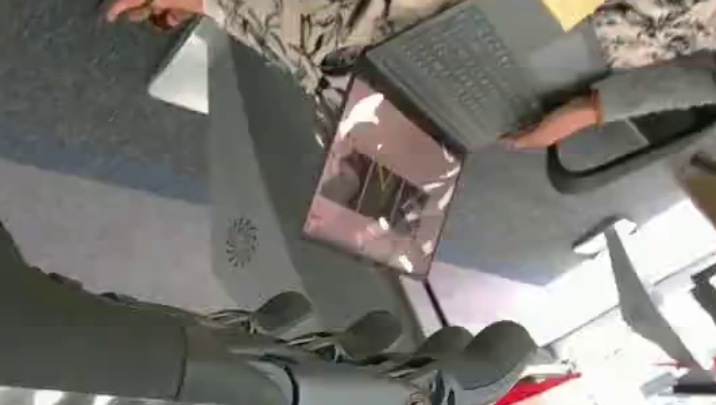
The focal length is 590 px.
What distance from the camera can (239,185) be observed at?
1096 millimetres

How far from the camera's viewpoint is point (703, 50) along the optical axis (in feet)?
2.37

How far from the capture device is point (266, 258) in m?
1.01

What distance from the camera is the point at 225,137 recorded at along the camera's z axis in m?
1.15

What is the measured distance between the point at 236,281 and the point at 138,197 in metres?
0.70

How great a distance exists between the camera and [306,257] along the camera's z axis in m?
0.96

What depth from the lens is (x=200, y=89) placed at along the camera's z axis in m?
1.36

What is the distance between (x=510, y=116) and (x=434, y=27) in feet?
0.82

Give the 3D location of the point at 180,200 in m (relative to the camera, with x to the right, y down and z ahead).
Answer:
(-0.532, -0.006, 1.742)

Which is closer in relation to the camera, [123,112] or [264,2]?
[264,2]

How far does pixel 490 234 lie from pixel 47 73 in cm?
215.7

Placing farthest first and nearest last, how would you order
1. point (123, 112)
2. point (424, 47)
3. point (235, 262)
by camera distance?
1. point (123, 112)
2. point (235, 262)
3. point (424, 47)

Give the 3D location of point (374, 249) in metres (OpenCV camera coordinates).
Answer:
(0.024, 0.070, 0.879)

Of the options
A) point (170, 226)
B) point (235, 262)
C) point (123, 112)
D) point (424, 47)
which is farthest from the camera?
point (170, 226)

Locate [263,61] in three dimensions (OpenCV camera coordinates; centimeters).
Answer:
(-18.3, -27.4, 113.1)

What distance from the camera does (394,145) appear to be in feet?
2.80

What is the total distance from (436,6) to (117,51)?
793 millimetres

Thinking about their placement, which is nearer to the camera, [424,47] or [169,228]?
[424,47]

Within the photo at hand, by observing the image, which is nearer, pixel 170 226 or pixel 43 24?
pixel 43 24

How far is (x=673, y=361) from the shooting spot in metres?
2.97

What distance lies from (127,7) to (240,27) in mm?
236

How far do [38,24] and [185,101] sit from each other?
353 millimetres

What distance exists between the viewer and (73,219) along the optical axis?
1574 mm
